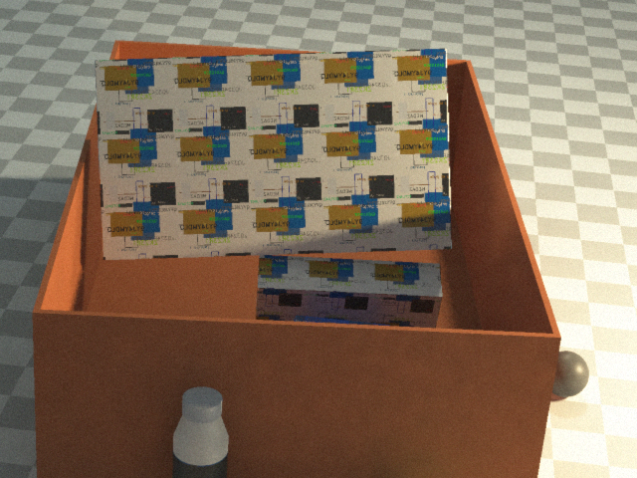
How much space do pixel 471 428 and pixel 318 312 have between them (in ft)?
0.789

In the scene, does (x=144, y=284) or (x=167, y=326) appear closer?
(x=167, y=326)

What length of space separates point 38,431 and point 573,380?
1.601ft

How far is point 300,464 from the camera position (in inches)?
45.09

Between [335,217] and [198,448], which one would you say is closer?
[198,448]

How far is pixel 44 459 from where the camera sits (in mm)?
1138

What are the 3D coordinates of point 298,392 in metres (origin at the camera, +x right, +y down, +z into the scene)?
(-0.016, 0.119, 1.114)

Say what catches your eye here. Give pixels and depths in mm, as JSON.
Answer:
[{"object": "box", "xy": [348, 290], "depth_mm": 1304}, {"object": "ball", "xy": [570, 374], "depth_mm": 1309}]

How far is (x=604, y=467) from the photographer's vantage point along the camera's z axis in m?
1.240

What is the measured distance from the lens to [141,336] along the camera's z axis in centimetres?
108.7

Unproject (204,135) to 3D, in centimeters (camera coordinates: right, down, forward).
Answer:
(-10.4, -9.4, 131.1)

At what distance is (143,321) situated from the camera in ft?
3.547

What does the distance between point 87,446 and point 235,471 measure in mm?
119

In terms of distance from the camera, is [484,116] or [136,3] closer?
[484,116]

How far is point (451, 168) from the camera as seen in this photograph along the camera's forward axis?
168.4cm

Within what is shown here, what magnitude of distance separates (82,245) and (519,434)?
1.482ft

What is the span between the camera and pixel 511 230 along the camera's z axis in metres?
1.298

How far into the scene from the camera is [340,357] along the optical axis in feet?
3.608
